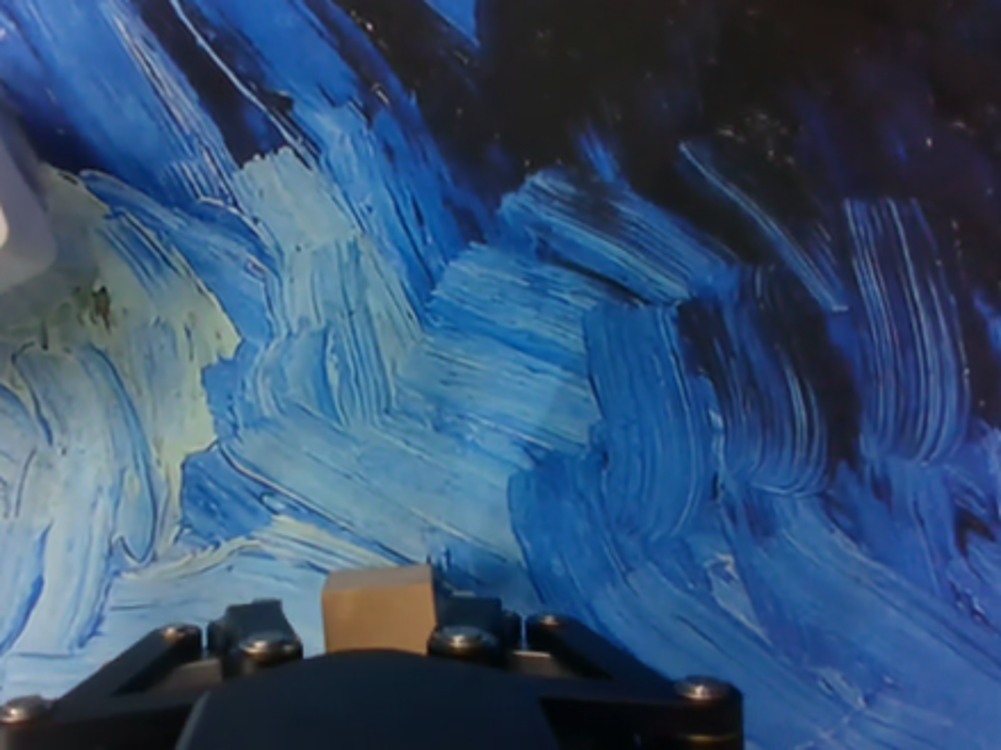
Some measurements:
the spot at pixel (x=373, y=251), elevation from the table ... 0.0 centimeters
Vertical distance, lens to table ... 28.7 centimeters
